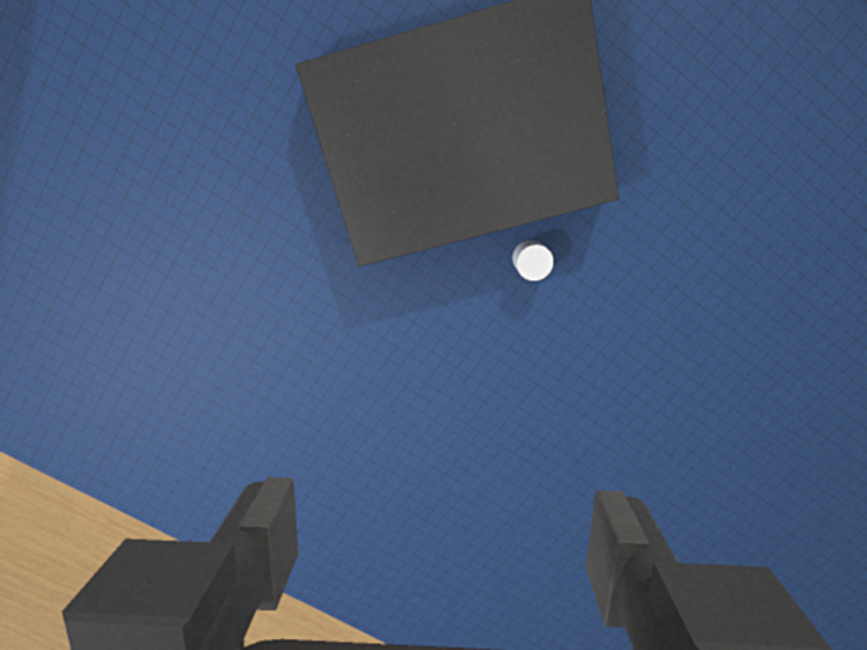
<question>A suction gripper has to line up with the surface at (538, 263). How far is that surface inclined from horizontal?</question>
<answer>About 0°.</answer>
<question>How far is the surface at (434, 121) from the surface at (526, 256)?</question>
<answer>About 120 mm.</answer>
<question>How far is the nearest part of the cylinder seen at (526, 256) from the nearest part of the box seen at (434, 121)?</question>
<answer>About 20 mm.</answer>
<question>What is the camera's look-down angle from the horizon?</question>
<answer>About 71°.</answer>
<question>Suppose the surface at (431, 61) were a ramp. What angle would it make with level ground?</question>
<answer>About 0°.</answer>
